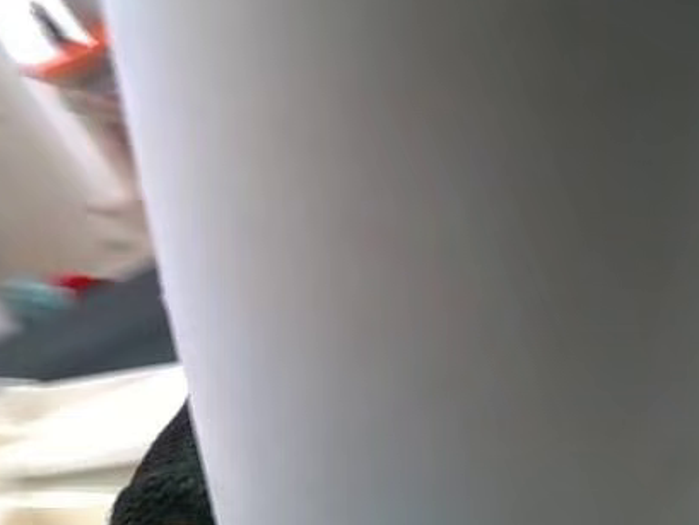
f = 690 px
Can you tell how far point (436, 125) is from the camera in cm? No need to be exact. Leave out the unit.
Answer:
4
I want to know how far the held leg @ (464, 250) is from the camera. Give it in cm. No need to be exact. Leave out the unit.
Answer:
4
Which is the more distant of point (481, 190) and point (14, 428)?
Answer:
point (14, 428)
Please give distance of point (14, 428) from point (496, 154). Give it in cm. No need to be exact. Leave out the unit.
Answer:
37
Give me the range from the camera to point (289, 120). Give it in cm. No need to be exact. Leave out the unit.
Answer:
4
